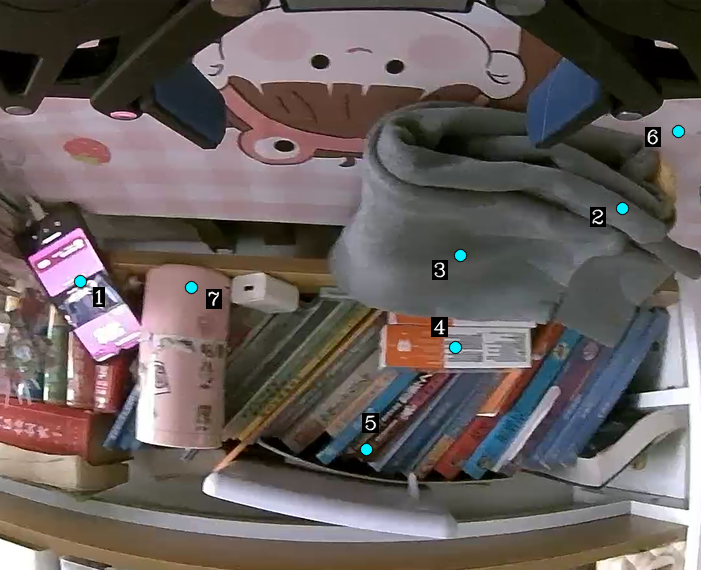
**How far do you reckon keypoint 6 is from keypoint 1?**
20.2 inches

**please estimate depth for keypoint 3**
11.5 inches

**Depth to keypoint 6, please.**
9.7 inches

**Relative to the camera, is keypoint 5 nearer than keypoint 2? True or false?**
False

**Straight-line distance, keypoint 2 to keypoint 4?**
9.6 inches

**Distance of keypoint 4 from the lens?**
17.7 inches

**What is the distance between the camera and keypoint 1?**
16.5 inches

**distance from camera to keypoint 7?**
16.6 inches

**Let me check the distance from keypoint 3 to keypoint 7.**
9.8 inches

